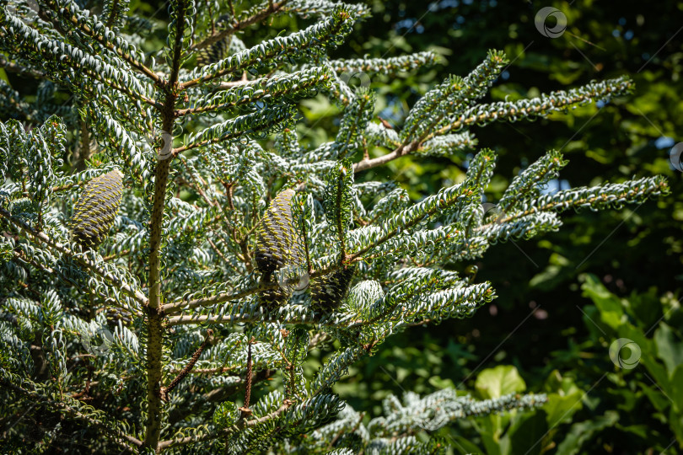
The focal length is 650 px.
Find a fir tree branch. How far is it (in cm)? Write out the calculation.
Pixel: (229, 429)
Edges: (158, 447), (290, 405)
Apparent span = sqrt((290 - 158)**2 + (447 - 405)**2) = 139 px
True span ~ 8.0 cm
Distance from the camera = focal length * true span / apparent span = 650 * 8.0 / 139 = 37.4 cm
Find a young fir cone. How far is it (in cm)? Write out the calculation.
Pixel: (277, 246)
Edges: (272, 307), (282, 191)
Apparent span = sqrt((282 - 272)**2 + (307 - 191)**2) = 116 px
True span ~ 6.1 cm
Distance from the camera = focal length * true span / apparent span = 650 * 6.1 / 116 = 34.2 cm
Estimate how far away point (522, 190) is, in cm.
44.1
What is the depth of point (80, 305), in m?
0.46
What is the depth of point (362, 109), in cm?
44.1
